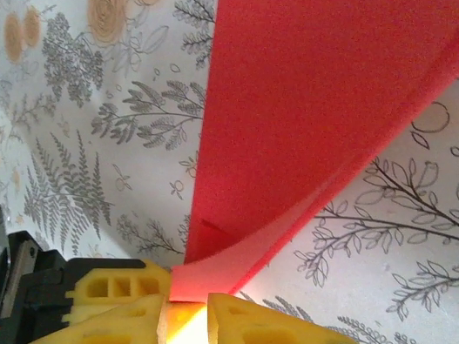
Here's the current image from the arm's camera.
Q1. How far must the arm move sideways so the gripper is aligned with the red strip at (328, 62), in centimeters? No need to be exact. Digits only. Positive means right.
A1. 5

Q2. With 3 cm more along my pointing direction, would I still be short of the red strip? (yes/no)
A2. yes

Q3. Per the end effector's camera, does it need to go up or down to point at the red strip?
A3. up

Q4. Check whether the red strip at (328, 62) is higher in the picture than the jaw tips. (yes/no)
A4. yes

